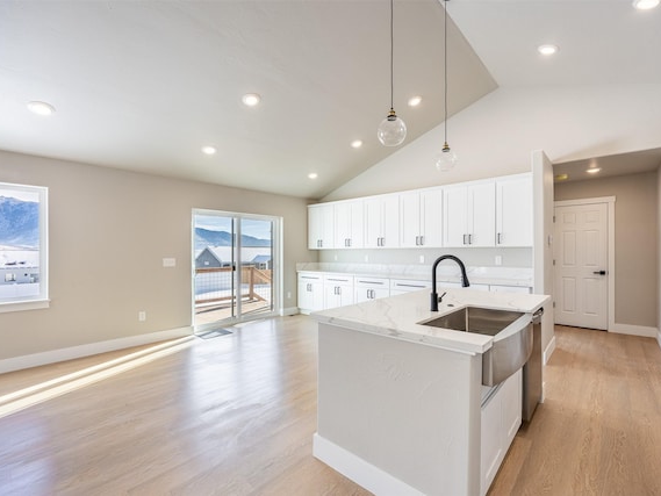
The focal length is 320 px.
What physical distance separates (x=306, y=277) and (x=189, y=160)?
10.0 feet

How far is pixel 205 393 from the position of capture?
3.03m

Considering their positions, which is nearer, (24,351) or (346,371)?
(346,371)

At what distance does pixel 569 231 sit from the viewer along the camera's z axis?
204 inches

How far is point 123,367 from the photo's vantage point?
3.75 m

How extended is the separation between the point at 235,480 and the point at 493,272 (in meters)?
4.22

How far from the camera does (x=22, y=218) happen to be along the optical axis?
3877 millimetres

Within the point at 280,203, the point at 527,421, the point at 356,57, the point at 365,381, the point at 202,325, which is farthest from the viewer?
the point at 280,203

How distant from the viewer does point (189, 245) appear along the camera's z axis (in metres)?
5.15

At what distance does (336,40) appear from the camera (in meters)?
2.99

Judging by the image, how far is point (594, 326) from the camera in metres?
4.99

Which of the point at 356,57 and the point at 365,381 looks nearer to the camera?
the point at 365,381

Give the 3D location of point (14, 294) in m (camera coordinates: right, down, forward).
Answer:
(-3.63, 0.53, 3.83)

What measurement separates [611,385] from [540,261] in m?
1.34

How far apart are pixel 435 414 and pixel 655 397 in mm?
2723

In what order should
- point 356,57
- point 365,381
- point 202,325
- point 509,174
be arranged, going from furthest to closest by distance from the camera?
1. point 202,325
2. point 509,174
3. point 356,57
4. point 365,381

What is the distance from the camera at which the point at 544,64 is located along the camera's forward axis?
11.6 feet

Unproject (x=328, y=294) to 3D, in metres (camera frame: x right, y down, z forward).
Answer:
(-0.04, 0.88, 6.16)

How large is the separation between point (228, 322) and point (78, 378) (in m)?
2.36

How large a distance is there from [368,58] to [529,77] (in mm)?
2173

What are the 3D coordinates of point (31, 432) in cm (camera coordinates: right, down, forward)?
(-220, 136, 245)

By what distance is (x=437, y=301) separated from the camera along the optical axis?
2.02 metres

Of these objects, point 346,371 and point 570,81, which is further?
point 570,81
